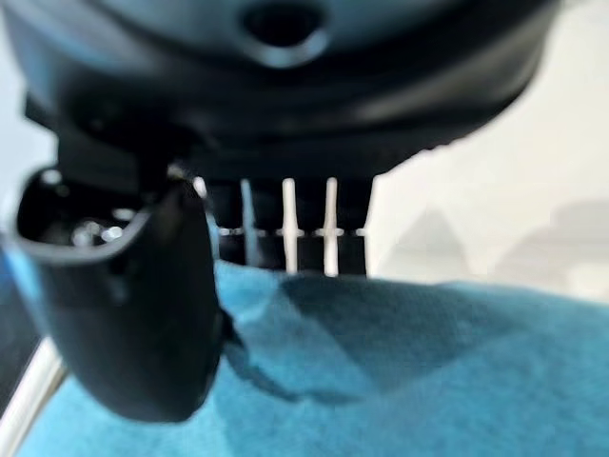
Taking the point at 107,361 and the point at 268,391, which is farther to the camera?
the point at 268,391

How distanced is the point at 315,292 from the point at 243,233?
0.045 metres

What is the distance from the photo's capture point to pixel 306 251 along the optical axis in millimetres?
134

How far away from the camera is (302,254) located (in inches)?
5.33

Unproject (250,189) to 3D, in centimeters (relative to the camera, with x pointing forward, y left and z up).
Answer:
(11.8, 2.2, 2.0)

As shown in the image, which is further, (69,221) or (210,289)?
(210,289)

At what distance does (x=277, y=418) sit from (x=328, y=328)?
0.034 meters

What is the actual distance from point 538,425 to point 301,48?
11.2 centimetres

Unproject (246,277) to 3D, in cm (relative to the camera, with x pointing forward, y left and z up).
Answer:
(12.0, 2.4, -1.7)

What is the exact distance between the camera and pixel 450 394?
0.088 m

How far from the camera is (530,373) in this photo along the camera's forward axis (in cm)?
8.7

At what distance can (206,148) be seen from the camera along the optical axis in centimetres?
6.1

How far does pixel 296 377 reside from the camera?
0.327ft

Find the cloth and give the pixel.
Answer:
[427,370]

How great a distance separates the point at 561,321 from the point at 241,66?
0.120m

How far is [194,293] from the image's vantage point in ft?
0.241

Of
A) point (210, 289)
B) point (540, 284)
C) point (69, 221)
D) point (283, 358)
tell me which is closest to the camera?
point (69, 221)

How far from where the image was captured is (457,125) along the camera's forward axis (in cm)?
6.1
